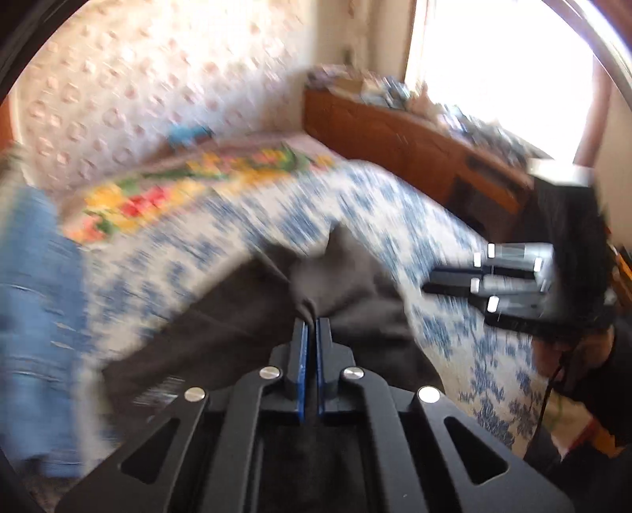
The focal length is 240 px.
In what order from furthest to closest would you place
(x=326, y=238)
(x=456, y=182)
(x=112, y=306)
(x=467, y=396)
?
(x=456, y=182)
(x=326, y=238)
(x=112, y=306)
(x=467, y=396)

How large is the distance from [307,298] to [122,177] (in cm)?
127.0

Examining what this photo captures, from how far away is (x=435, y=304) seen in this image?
227mm

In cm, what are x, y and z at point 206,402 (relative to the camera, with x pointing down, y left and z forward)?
(4.5, 3.4, 6.2)

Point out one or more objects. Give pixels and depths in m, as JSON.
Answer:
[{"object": "blue-flowered bed cover", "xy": [395, 197], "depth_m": 0.386}]

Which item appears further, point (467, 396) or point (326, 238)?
point (326, 238)

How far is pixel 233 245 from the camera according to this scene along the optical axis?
0.272 meters

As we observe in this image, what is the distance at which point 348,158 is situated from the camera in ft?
5.545

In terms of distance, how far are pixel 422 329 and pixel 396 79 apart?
1.976m

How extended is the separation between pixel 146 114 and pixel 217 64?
62.8 cm

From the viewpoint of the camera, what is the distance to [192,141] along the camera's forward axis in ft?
4.693

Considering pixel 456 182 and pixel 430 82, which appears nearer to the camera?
pixel 456 182

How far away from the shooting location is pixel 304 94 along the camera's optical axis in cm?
177.2

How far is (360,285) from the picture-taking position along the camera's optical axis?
194 mm

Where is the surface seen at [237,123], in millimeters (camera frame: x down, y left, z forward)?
(-1115, 616, 1651)

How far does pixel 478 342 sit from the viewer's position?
192 mm

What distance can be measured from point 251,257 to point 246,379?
17.7 cm

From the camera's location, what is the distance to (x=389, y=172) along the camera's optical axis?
1.446m
